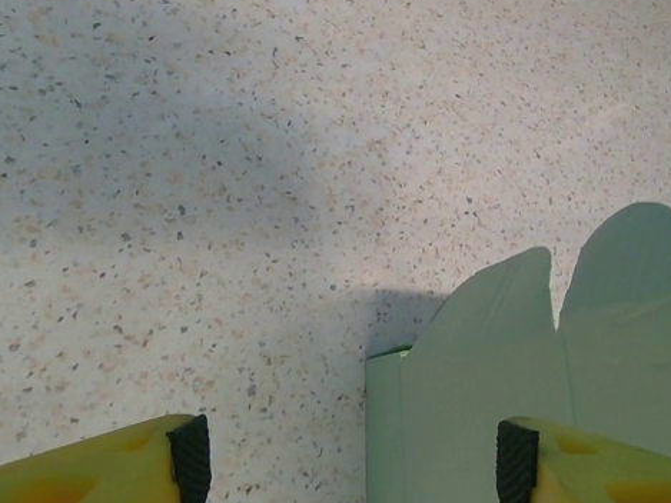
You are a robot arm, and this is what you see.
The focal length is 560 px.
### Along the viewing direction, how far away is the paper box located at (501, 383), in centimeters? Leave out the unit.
15.5

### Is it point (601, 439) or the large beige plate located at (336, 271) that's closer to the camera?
no large beige plate in this image

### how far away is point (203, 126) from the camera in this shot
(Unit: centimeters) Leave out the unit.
26.0

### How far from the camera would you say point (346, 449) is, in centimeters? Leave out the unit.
25.4

